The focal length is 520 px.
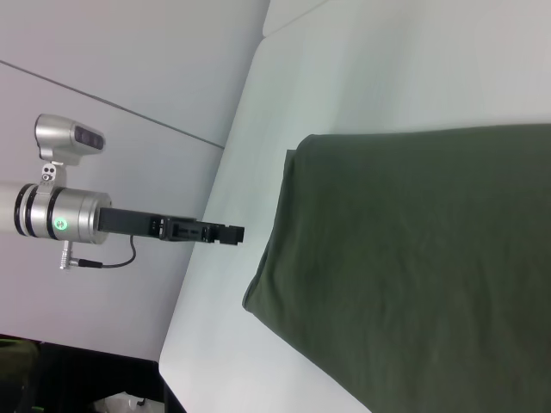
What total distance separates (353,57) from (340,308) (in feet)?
0.969

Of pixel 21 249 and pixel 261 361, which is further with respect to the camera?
pixel 21 249

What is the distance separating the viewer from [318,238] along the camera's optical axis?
0.539 metres

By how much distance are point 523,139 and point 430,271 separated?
4.46 inches

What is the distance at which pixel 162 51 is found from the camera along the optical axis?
903 millimetres

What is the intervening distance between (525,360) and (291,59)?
57.5cm

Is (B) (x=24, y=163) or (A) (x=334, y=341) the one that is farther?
(B) (x=24, y=163)

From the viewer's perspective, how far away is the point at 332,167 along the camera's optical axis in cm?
55.3

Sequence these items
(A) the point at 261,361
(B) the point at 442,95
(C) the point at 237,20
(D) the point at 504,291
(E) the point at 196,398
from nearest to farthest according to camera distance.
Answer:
(D) the point at 504,291
(B) the point at 442,95
(A) the point at 261,361
(E) the point at 196,398
(C) the point at 237,20

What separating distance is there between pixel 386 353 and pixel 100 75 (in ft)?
2.233

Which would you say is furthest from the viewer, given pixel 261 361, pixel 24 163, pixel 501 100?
pixel 24 163

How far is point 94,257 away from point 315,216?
0.490 m

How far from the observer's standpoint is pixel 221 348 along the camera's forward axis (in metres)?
0.696

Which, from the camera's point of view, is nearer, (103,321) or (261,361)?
(261,361)

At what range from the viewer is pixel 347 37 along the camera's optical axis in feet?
2.063

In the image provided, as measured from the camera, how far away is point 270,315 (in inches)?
22.79

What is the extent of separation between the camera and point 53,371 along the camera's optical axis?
155.6 centimetres

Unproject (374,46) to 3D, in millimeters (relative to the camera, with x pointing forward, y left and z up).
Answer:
(564, -101, 174)

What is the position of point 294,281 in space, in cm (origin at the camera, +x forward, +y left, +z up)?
(55.0, -1.5, -7.7)

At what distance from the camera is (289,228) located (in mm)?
598

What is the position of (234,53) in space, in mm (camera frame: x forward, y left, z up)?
(957, 85, 284)

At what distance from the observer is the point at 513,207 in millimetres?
344

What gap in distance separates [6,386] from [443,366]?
4.944 feet
